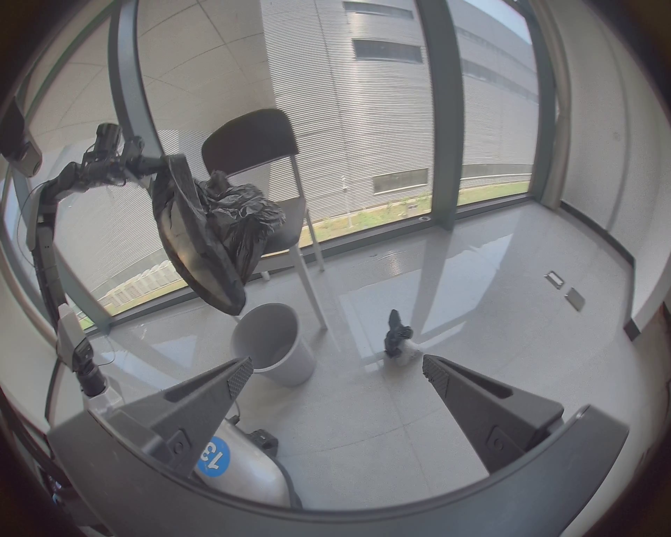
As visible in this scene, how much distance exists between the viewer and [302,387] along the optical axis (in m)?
0.57

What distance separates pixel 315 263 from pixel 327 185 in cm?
45.0

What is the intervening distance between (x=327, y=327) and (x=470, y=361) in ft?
1.88

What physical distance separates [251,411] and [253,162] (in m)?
0.93

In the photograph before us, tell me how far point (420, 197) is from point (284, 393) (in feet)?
4.22

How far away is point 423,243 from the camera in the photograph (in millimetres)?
1030

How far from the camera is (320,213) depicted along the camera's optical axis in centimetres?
100.5

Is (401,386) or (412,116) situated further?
(412,116)

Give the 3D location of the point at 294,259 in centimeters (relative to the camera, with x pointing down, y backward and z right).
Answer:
(-2.6, -49.4, -11.1)

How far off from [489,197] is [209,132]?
2.01 metres

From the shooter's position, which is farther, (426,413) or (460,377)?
(426,413)

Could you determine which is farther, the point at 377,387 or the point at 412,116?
the point at 412,116

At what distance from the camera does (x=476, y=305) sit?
0.65 metres

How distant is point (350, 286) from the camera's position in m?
0.89

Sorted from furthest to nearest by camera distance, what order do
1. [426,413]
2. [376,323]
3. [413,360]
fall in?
[376,323], [413,360], [426,413]

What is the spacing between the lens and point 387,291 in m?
0.83

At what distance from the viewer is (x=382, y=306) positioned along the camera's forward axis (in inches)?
30.32

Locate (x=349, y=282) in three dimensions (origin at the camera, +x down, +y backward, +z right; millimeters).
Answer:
(70, -917, 78)

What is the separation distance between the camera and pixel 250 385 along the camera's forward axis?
0.58 m

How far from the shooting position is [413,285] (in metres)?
0.82

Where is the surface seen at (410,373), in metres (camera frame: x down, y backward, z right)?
(0.359, -0.534, 0.261)

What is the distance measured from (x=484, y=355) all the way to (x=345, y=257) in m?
0.84

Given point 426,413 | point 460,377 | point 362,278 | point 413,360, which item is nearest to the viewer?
point 460,377
